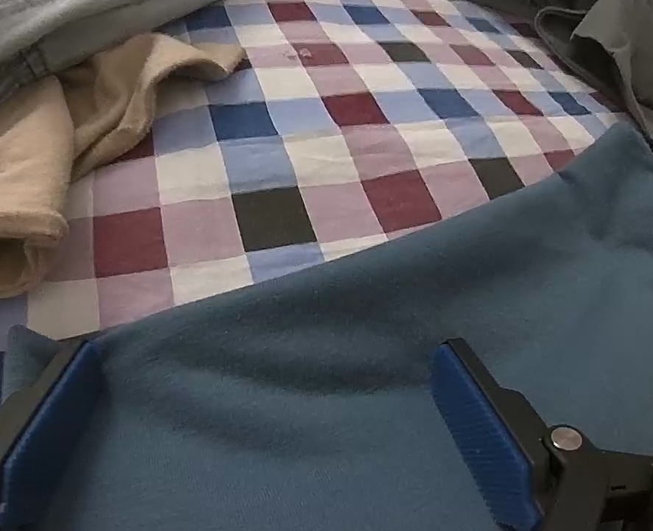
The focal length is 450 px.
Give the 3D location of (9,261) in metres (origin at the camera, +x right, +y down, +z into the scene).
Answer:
(-0.093, 0.001, 0.112)

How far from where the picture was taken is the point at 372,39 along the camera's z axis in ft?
0.76

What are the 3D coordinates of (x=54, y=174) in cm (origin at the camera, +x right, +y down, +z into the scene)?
(-8.2, -2.7, 11.8)

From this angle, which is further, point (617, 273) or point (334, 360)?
point (617, 273)

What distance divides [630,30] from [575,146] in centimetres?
11.7

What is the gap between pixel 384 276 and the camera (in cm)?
12.7

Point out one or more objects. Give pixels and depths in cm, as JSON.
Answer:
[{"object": "checked bedspread", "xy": [308, 122], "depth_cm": 18.1}]

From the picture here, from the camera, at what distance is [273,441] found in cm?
10.6

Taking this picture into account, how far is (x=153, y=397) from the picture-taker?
0.10 metres

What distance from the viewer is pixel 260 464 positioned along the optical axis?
10.3cm

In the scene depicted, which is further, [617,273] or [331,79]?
[331,79]

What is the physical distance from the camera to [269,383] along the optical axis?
112 mm

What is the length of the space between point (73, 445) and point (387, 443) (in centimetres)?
7.7

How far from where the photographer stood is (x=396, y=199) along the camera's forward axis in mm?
167

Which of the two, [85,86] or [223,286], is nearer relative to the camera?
[223,286]

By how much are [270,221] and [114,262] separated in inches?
2.13

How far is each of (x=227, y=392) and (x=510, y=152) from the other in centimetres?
16.2

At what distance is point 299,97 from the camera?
18.9 cm
